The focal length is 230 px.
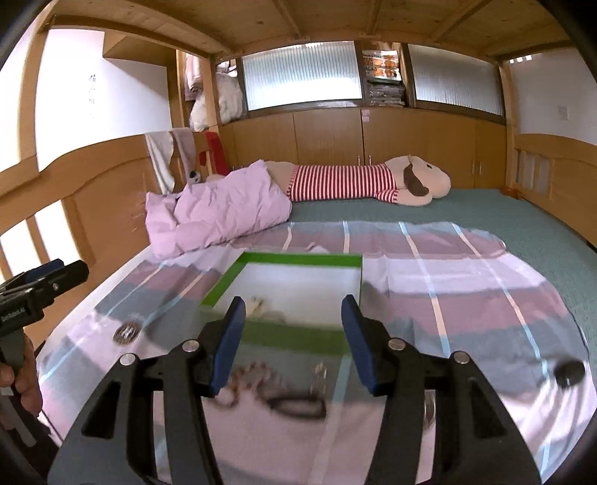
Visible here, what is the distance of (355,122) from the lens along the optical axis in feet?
3.662

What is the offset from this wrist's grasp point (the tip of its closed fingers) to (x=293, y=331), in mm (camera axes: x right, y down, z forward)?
(-4, 94, 192)

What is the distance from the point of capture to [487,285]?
38.8 centimetres

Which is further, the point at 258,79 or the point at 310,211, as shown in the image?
the point at 258,79

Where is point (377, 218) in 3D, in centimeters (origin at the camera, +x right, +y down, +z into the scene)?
(30.8, -9.3, 82.6)

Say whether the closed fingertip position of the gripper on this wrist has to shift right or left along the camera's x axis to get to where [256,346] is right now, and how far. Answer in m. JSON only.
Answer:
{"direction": "left", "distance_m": 0.069}

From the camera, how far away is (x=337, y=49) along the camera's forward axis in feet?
3.222

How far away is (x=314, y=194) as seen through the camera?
1.079 m

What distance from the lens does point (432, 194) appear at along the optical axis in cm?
89.0

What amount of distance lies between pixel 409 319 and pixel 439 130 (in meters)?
1.225

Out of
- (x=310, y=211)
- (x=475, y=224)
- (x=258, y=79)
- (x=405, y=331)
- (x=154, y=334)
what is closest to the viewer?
(x=405, y=331)

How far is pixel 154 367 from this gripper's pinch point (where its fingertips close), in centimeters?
8.4

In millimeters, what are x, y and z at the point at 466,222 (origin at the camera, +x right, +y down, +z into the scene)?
(650, -76, 693)

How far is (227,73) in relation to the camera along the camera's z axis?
1204 mm

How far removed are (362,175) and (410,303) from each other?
0.779 metres

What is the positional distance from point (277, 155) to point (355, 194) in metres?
0.533

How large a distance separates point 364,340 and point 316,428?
243 millimetres

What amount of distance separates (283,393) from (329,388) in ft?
0.216

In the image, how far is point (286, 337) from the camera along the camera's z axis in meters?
0.333

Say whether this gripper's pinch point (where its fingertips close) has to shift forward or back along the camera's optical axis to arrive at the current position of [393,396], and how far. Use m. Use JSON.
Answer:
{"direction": "back", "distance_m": 0.078}

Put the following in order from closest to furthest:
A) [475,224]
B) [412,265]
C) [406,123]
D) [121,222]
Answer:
[412,265] → [121,222] → [475,224] → [406,123]

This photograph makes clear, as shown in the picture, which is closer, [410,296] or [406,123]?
[410,296]

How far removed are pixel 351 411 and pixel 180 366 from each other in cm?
27.6

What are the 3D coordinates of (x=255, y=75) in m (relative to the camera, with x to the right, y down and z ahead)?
(-0.249, -1.038, 1.134)

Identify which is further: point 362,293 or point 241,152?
point 241,152

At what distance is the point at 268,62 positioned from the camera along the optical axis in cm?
108.2

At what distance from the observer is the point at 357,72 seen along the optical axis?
1.035 meters
